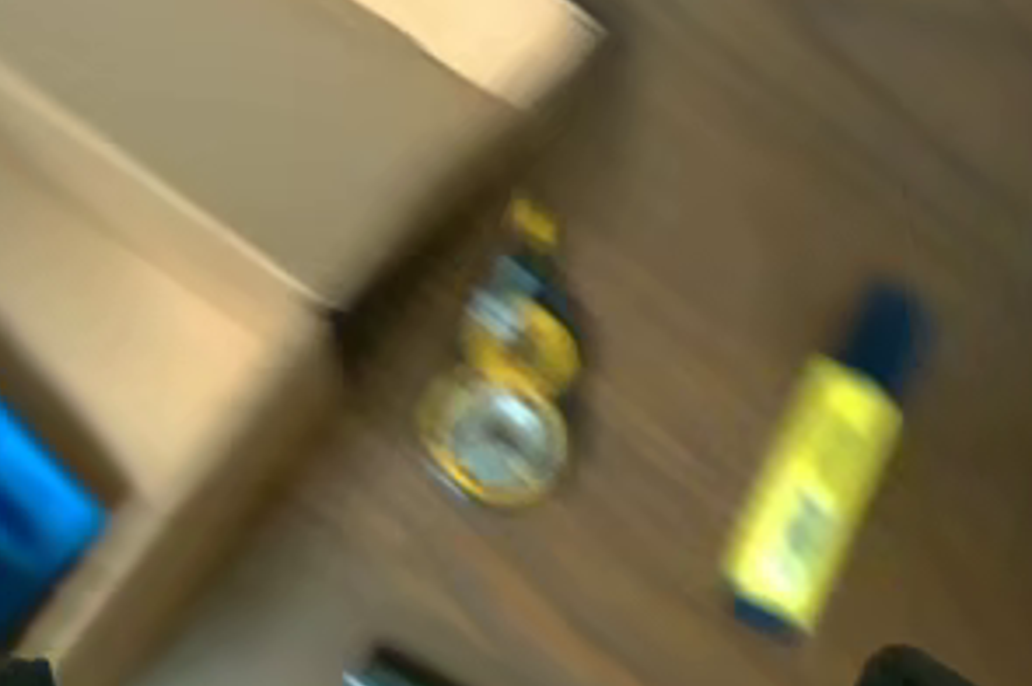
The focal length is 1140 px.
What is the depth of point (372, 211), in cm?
29.8
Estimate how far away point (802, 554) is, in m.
0.345
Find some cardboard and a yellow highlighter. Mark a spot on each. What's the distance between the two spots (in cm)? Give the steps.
Cardboard: at (131, 64), depth: about 30.4 cm
Yellow highlighter: at (809, 495), depth: about 34.8 cm
Difference across the image: about 23.1 cm
Depth difference = 34.8 - 30.4 = 4.4 cm
Straight-line distance = sqrt(difference across the image^2 + depth difference^2) = sqrt(23.1^2 + 4.4^2) = 23.5 cm
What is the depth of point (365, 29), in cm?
37.1
